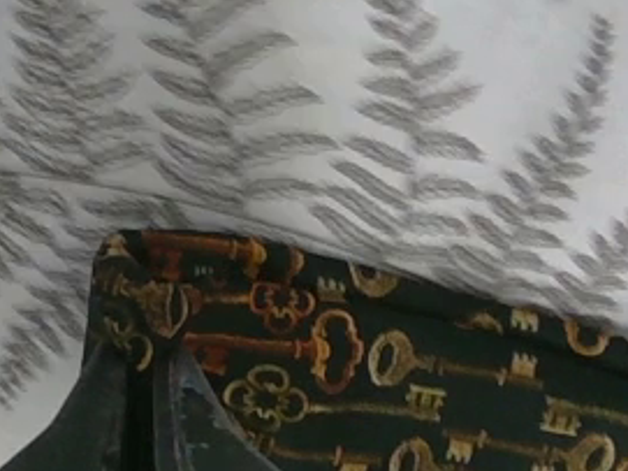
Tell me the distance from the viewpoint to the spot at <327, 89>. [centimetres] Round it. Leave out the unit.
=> 16
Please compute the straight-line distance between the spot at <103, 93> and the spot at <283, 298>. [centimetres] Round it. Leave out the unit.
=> 4
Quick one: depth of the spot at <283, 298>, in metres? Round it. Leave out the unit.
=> 0.16
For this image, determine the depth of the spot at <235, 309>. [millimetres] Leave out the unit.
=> 161
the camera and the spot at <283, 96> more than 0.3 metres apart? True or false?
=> False.
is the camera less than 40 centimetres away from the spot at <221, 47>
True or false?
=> True.
